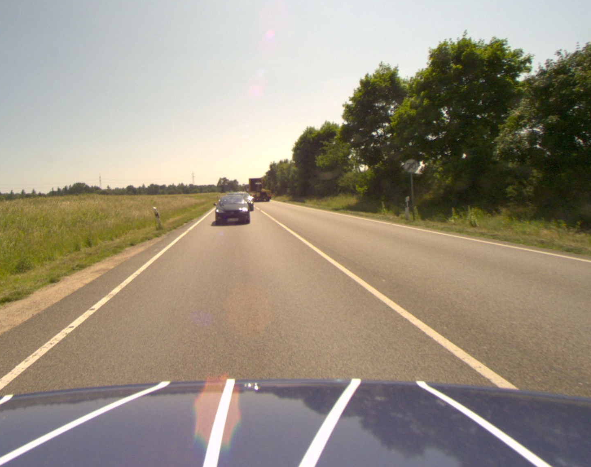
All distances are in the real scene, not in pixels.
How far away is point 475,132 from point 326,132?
30.4 m

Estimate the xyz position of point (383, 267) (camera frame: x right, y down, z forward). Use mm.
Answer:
(1705, 658, 8208)

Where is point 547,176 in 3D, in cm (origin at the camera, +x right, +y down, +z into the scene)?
(981, -238, 1670)

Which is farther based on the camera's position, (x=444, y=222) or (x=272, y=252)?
(x=444, y=222)

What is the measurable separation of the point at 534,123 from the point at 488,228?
5.72 meters

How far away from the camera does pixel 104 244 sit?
40.9 ft

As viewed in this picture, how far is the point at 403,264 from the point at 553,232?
5.62 metres

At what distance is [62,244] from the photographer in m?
10.4

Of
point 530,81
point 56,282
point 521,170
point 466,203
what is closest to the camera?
point 56,282

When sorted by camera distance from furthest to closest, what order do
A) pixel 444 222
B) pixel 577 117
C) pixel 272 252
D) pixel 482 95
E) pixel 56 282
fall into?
pixel 482 95
pixel 444 222
pixel 577 117
pixel 272 252
pixel 56 282

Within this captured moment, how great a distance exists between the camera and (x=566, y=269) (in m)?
8.00

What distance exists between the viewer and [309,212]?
25.3 metres

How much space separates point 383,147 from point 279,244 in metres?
20.4

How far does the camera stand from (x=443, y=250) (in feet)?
33.6

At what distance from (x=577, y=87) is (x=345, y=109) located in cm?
1679

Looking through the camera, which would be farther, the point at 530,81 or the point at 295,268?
the point at 530,81

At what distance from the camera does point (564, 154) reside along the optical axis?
15070mm

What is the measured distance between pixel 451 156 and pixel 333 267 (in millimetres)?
17405

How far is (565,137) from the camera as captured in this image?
14.7 meters

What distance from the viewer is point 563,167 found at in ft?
51.5

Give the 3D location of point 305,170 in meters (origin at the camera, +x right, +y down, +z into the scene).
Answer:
(1.00, -8.80, 51.69)

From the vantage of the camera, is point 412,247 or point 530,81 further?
point 530,81

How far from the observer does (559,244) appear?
34.9 ft
